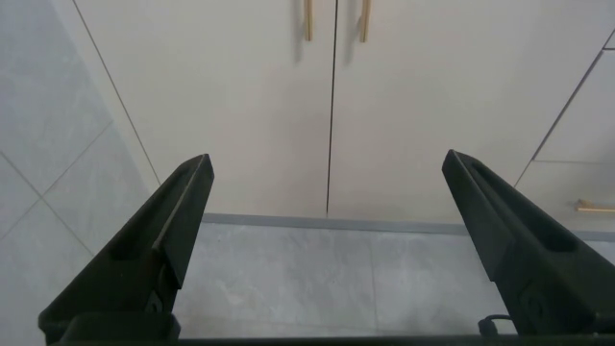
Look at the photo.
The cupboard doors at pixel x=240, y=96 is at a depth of five hundred fifty-six millimetres.
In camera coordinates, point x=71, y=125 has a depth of five hundred nineteen millimetres.
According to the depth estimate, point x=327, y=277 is seven hundred eighty-two millimetres from the camera.
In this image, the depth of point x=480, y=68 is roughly four hundred ninety-eight millimetres.
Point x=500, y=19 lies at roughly four hundred forty-six millimetres from the camera.
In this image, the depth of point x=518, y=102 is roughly five hundred thirty-four millimetres.
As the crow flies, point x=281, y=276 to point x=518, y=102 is six hundred twenty-six millimetres.
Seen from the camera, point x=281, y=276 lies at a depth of seven hundred eighty-four millimetres.
